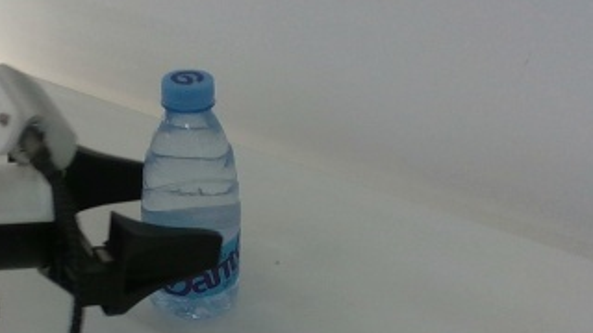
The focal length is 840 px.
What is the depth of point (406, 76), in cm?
70.4
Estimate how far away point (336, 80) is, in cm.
74.6
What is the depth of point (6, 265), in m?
0.45
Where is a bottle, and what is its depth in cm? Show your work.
Pixel: (191, 178)
Edges: (143, 195), (238, 195)
Size in pixels = 238 - 143 = 95 px
Physical size ≈ 5.9 cm
Depth = focal length · physical size / size in pixels = 840 · 5.9 / 95 = 52.2 cm
